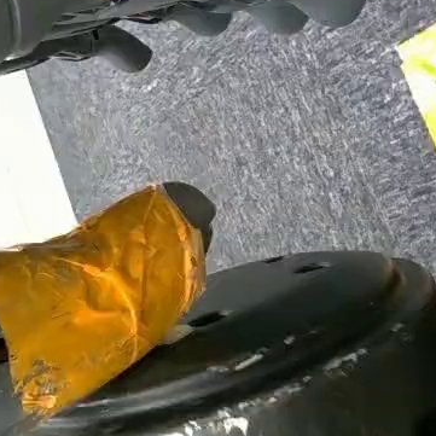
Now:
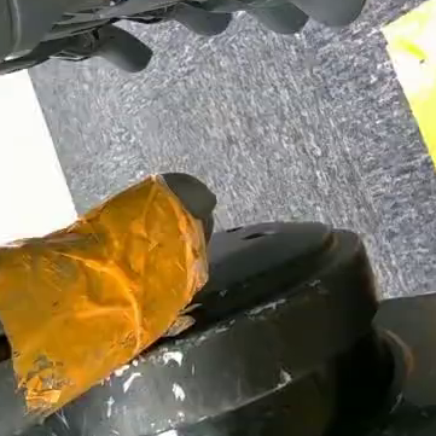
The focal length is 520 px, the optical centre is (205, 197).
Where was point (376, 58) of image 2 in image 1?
[390, 77]
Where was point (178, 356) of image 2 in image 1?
[242, 424]
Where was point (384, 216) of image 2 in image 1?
[401, 239]
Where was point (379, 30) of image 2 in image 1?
[393, 49]
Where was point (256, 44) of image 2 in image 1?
[266, 64]
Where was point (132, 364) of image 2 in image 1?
[185, 432]
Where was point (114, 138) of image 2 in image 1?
[119, 159]
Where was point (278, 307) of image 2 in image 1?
[359, 359]
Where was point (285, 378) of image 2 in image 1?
out of view
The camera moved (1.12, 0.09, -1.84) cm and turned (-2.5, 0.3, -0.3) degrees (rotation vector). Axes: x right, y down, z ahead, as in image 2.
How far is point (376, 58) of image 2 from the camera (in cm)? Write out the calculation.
Match in image 1: (390, 77)
Lens distortion: small
Without the rotation = (390, 77) rotated by (2.5, -0.3, 0.3) degrees = (390, 54)
Disparity in x = 390 − 376 = 14 px
Pixels from centre = 390 − 205 = 185 px
Depth = (focal length × move right − pixels from centre × move ahead) / disparity = (520 × 1.12 − 185 × (-1.84)) / 14 = (582.4 − (-340.4)) / 14 = 922.8 / 14 = 65.9 cm
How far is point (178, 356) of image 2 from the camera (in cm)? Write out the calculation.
Match in image 1: (242, 424)
Lens distortion: small
Without the rotation = (242, 424) rotated by (2.5, -0.3, 0.3) degrees = (238, 398)
Disparity in x = 238 − 178 = 60 px
Pixels from centre = 238 − 205 = 33 px
Depth = (focal length × move right − pixels from centre × move ahead) / disparity = (520 × 1.12 − 33 × (-1.84)) / 60 = (582.4 − (-60.72)) / 60 = 643.12 / 60 = 10.7 cm
